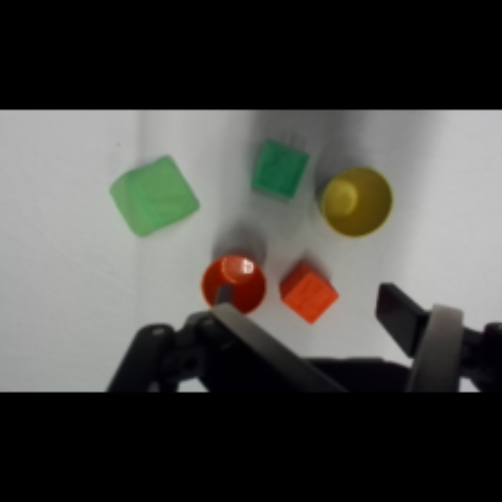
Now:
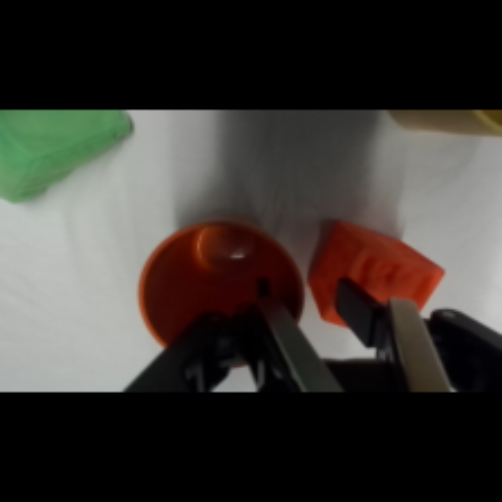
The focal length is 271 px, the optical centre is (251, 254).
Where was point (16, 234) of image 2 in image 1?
[133, 250]
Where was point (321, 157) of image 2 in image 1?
[286, 228]
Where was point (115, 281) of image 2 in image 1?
[177, 278]
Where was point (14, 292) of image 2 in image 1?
[124, 279]
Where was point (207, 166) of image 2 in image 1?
[231, 227]
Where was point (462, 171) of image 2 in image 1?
[355, 240]
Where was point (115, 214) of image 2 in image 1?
[184, 245]
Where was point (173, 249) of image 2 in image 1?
[213, 265]
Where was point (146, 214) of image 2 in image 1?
[199, 246]
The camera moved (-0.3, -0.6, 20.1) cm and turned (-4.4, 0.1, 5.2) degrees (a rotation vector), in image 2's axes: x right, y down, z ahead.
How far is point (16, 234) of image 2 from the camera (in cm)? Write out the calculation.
Same point in image 1: (133, 250)
Lens distortion: small
With the camera's turn undone = (133, 250) rotated by (4.4, -0.1, -5.2) degrees = (131, 240)
Shift in x = 131 - 16 = 115 px
Pixels from centre = 131 - 251 = -120 px
Depth = (focal length * move right - pixels from centre * move ahead) / shift = (271 * (-0.3) - (-120) * 20.1) / 115 = (-81.3 - (-2412)) / 115 = 2330.7 / 115 = 20.3 cm
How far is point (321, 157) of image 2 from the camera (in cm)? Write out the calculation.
Same point in image 1: (286, 228)
Lens distortion: small
With the camera's turn undone = (286, 228) rotated by (4.4, -0.1, -5.2) degrees = (282, 204)
Shift in y = 204 - 157 = 47 px
Pixels from centre = 204 - 254 = -50 px
Depth = (focal length * move down - pixels from centre * move ahead) / shift = (271 * (-0.6) - (-50) * 20.1) / 47 = (-162.6 - (-1005)) / 47 = 842.4 / 47 = 17.9 cm
